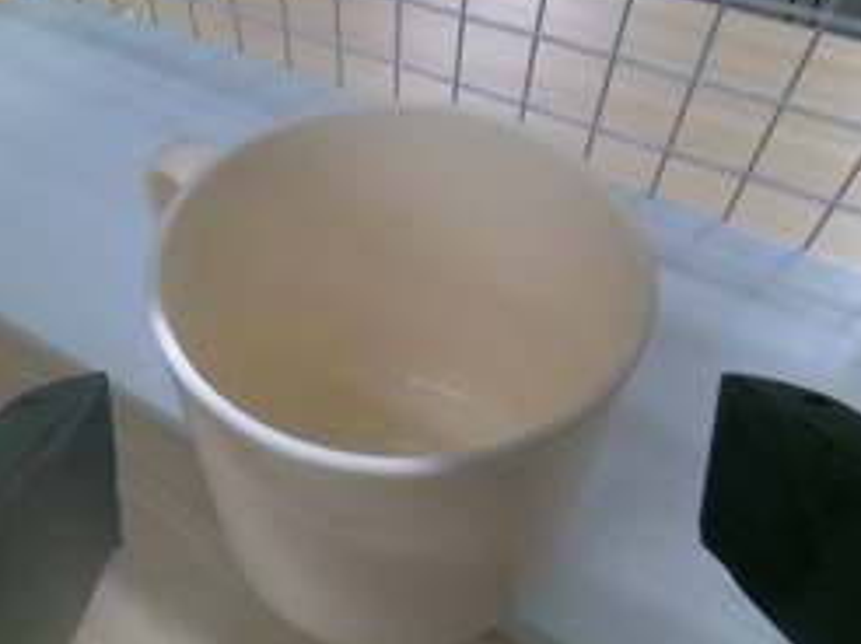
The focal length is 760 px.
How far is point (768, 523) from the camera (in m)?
0.088
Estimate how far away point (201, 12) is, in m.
0.353
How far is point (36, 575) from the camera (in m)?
0.077
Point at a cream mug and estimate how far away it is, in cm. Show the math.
Location: (400, 264)
Endpoints: (361, 105), (476, 635)
Span in the image = √((476 - 361)² + (635 - 105)²) = 542 px
Real span ≈ 11.3 cm
Distance from the camera = focal length × real span / span in the image = 760 × 11.3 / 542 = 15.8 cm
